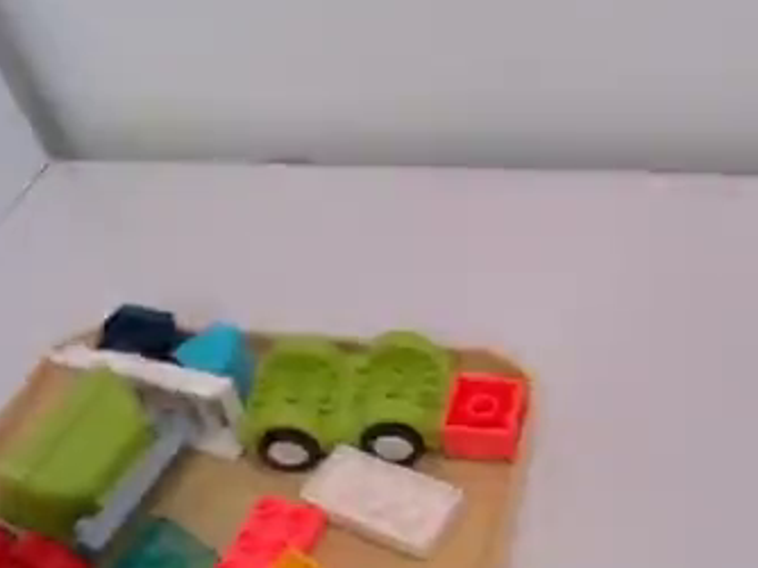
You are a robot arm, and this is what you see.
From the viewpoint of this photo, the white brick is 378 millimeters away.
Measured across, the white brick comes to 33 millimeters.
